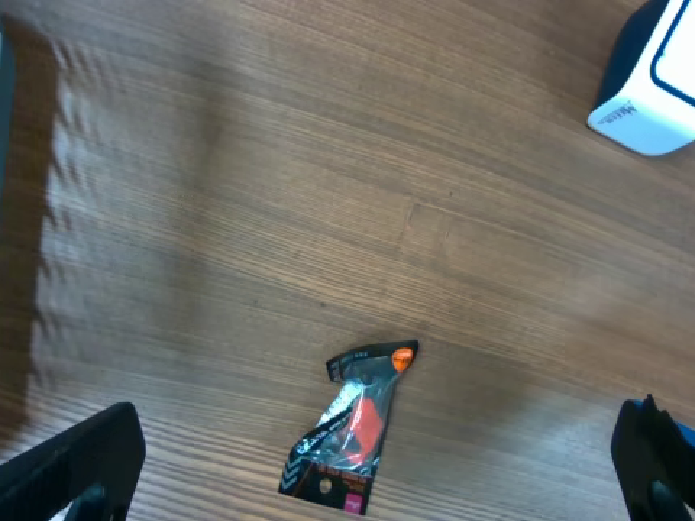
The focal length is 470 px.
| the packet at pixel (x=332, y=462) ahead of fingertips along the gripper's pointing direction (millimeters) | 181 |
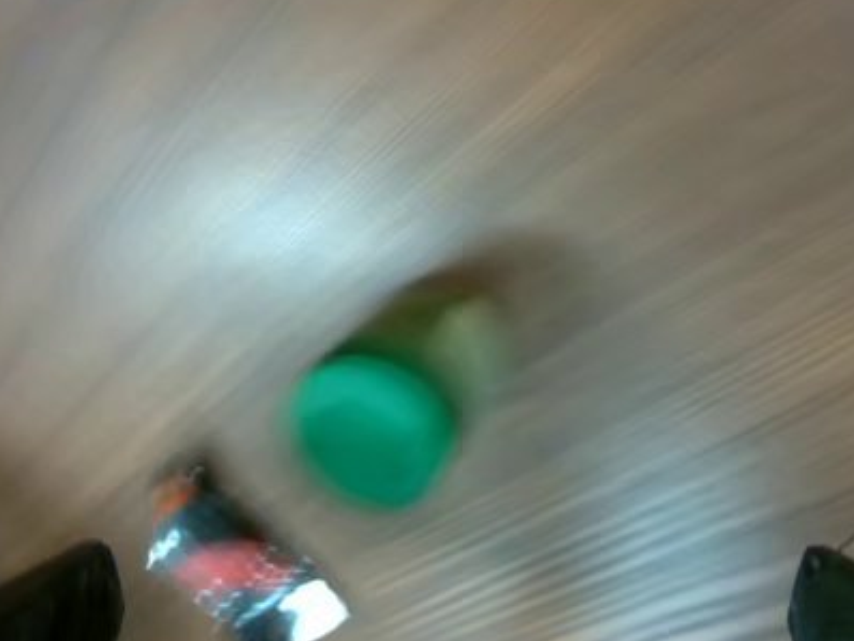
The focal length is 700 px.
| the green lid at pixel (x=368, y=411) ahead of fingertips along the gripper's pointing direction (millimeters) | 143 |
